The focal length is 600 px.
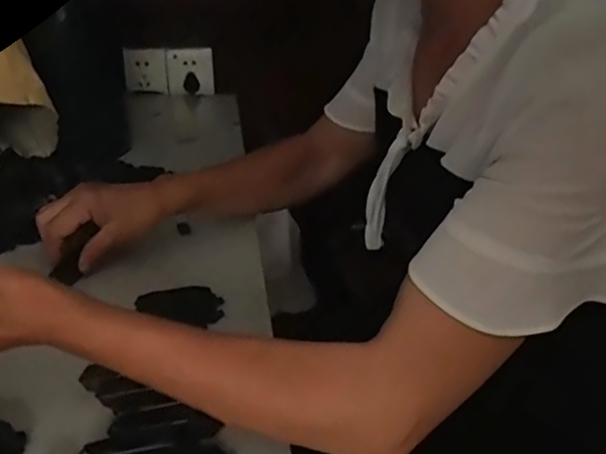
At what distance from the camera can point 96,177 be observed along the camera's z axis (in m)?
0.74

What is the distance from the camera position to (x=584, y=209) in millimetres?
344

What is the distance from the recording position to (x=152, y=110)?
3.497 ft

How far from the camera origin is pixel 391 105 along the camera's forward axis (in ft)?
1.78

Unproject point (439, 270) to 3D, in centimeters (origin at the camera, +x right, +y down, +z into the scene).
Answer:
(8.1, 2.6, 35.8)

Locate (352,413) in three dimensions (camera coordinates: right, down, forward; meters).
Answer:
(0.030, 0.112, 0.363)

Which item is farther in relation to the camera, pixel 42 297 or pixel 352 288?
pixel 352 288

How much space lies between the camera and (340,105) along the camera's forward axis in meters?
0.68

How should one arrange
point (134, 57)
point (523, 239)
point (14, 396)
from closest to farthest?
point (523, 239) → point (14, 396) → point (134, 57)

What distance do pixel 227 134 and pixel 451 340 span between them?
0.74 m

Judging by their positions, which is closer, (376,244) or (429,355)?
(429,355)

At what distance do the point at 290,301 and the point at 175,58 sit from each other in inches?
20.52

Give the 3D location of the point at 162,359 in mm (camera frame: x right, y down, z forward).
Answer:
(-86, 81, 369)

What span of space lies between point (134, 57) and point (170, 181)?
1.997 feet

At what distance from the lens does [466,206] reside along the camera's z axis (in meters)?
0.36

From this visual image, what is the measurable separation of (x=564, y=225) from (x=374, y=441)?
0.565 feet

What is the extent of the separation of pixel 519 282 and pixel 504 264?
0.01 metres

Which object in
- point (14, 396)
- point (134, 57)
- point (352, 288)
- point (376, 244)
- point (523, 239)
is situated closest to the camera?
point (523, 239)

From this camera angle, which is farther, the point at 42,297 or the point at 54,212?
the point at 54,212

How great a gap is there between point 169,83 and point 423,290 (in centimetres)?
91.8

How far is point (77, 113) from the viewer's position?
0.80 meters

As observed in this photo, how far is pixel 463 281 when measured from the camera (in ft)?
1.16

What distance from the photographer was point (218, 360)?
1.181 ft
